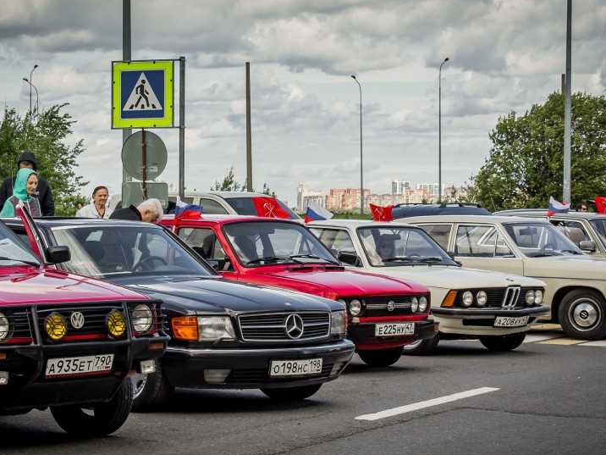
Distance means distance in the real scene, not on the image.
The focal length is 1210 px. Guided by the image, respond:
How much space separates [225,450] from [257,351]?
162cm

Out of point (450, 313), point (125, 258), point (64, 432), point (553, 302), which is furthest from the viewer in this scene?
point (553, 302)

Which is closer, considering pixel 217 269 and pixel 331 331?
pixel 331 331

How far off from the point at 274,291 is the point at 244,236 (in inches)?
97.8

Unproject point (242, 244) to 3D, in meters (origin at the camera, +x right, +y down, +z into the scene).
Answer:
(-0.63, 0.17, 12.55)

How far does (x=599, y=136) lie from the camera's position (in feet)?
238

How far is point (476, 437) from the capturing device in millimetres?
8521

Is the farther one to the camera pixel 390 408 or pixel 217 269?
pixel 217 269

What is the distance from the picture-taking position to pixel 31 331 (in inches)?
288

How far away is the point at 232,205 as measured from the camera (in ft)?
80.9

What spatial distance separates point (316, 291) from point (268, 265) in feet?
2.51

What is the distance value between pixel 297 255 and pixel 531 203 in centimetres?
5920

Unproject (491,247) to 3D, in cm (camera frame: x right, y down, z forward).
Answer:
(266, 29, 1722)

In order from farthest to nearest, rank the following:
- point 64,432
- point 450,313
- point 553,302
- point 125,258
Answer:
point 553,302 → point 450,313 → point 125,258 → point 64,432

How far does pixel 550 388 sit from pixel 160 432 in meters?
4.28

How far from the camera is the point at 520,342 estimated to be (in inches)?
599

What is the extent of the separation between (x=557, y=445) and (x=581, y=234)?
11.3 m

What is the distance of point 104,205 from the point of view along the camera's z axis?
15.6m

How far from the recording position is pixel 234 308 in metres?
9.48

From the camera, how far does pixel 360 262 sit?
47.6 feet

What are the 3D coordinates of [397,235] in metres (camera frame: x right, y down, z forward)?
(1.17, 0.09, 15.12)

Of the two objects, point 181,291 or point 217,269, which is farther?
point 217,269

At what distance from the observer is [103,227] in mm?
10603
